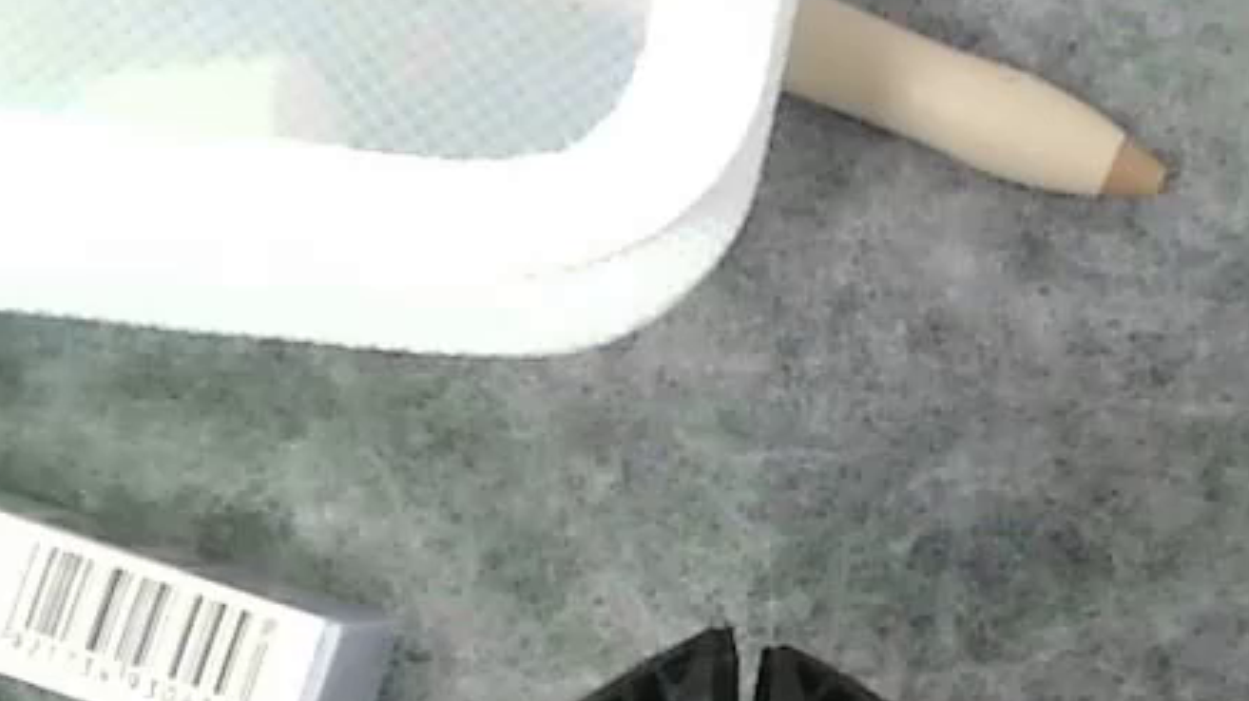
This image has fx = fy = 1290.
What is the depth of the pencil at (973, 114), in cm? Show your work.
Physical size: about 1.1 cm
Endpoints: (955, 162), (995, 61)
Size in pixels = sqrt((995 - 955)^2 + (162 - 61)^2) = 109 px
Depth = focal length * physical size / size in pixels = 1290 * 1.1 / 109 = 13.0 cm
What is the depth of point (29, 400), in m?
0.152
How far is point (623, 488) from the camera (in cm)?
14.2
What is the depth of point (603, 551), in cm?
14.2
